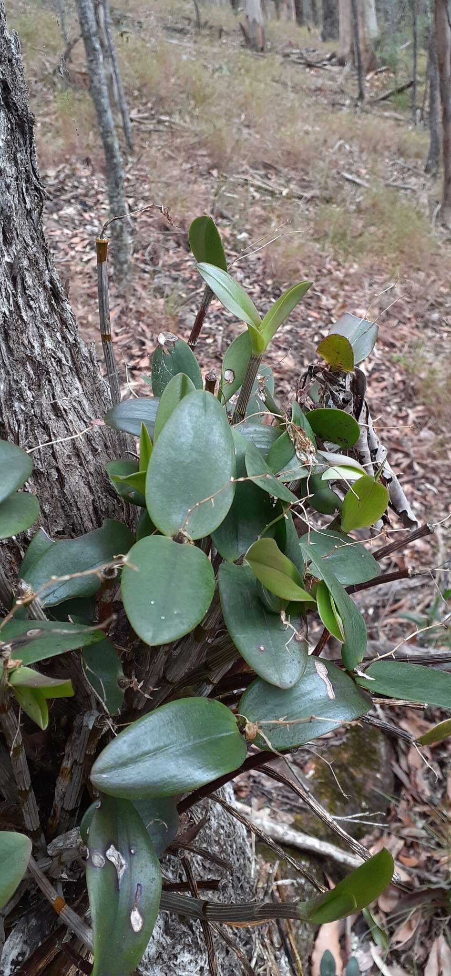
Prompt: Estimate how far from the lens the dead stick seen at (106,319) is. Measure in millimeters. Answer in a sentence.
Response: The distance from the camera to the dead stick seen at (106,319) is 638 millimeters.

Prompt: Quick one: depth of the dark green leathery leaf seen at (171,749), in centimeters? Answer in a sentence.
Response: In camera coordinates, the dark green leathery leaf seen at (171,749) has a depth of 41.8 centimeters.

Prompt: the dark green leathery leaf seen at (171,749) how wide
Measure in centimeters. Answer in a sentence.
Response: From the image, the width of the dark green leathery leaf seen at (171,749) is estimated at 5.3 centimeters.

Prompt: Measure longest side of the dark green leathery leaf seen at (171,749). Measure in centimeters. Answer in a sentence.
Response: The object referred to as the dark green leathery leaf seen at (171,749) is roughly 9.5 centimeters long.

